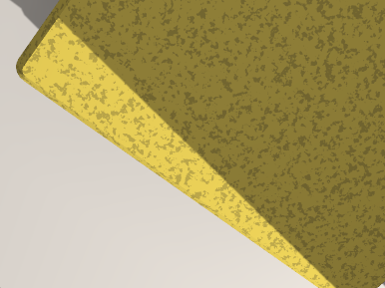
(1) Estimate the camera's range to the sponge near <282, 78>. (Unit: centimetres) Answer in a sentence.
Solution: The distance from the camera to the sponge near <282, 78> is 9.6 centimetres.
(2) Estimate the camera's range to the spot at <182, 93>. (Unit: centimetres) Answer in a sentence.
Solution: The distance from the camera to the spot at <182, 93> is 9.8 centimetres.
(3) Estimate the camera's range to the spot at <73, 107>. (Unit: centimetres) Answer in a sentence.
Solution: The distance from the camera to the spot at <73, 107> is 9.9 centimetres.
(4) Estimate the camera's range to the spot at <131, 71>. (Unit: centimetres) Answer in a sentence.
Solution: The distance from the camera to the spot at <131, 71> is 9.6 centimetres.
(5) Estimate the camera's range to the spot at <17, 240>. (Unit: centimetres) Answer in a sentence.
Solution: The distance from the camera to the spot at <17, 240> is 15.0 centimetres.
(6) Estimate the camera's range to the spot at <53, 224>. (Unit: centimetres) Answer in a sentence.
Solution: The distance from the camera to the spot at <53, 224> is 14.7 centimetres.
